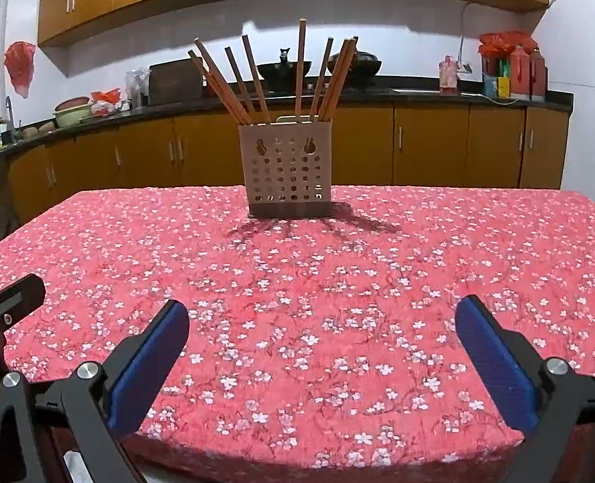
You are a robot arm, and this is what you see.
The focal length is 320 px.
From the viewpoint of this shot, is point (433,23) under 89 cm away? No
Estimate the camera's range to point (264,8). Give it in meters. 1.687 m
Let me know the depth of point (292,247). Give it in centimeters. 40.3 cm
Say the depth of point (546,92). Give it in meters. 1.458 m
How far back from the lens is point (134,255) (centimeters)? 39.9 cm
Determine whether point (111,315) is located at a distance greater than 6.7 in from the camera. Yes
